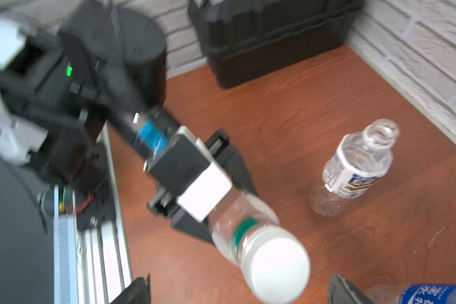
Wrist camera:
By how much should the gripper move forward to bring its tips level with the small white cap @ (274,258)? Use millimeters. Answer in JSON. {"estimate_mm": 20}
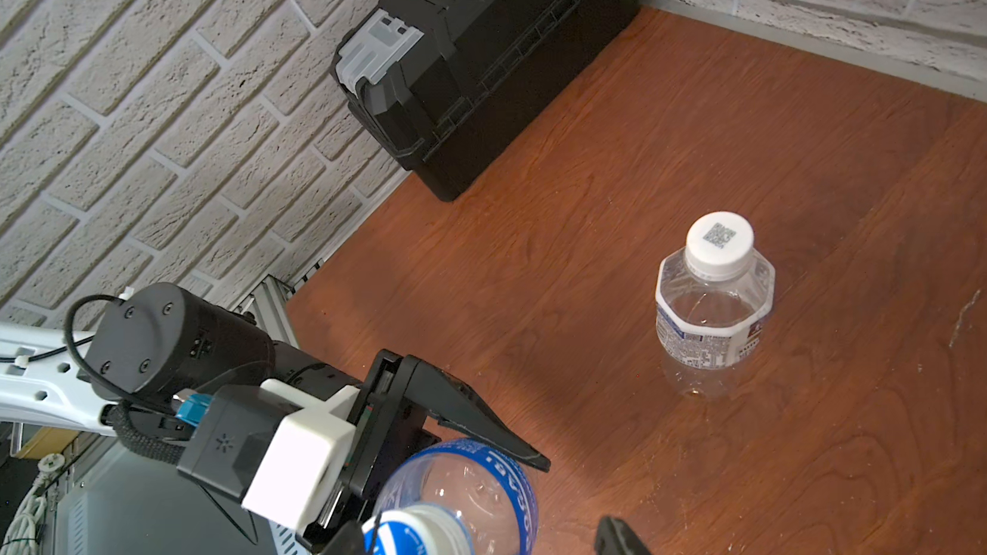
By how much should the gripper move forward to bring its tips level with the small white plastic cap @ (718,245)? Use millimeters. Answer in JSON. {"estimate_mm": 135}
